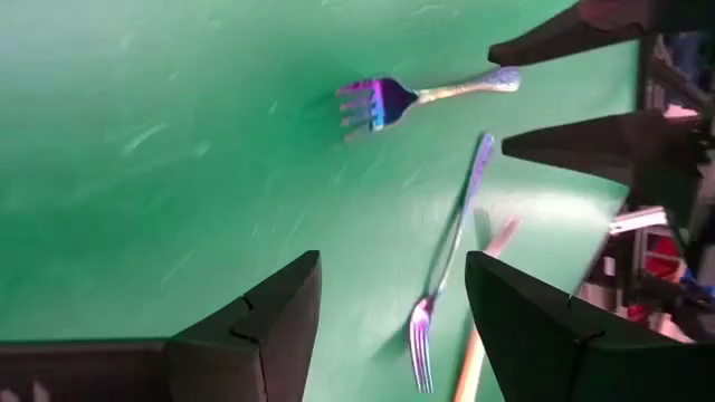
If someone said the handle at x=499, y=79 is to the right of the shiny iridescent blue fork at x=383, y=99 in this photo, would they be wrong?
no
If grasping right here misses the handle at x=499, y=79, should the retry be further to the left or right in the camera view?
right
